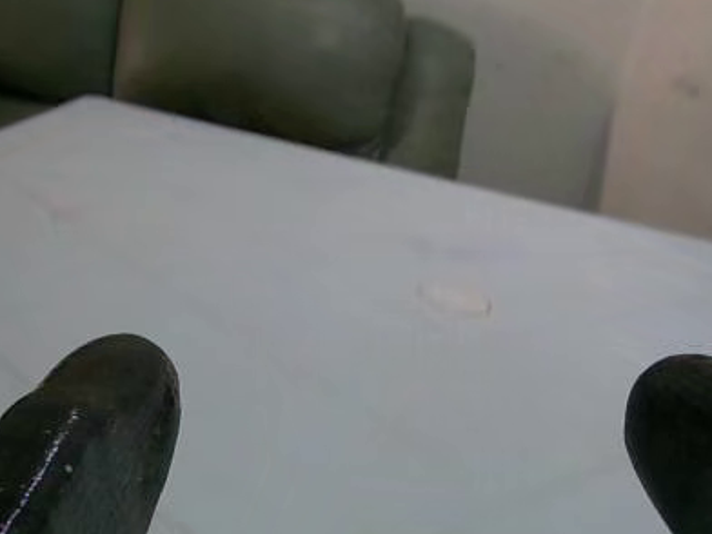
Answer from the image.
At what distance from the camera does the spot at column 11, row 295 appear in centimetres? 35.5 cm.
How far away from the viewer does the spot at column 660, row 418 sit in centimetres? 9.3 cm.
Looking at this photo, what's the depth of the spot at column 291, row 349 in centimetres? 37.0 cm.
How far away does the spot at column 42, row 226 sit from the point where this was shot in centimetres? 45.0 cm.
What's the distance to the spot at column 302, row 440 from the camera position in centimetres? 29.5 cm.
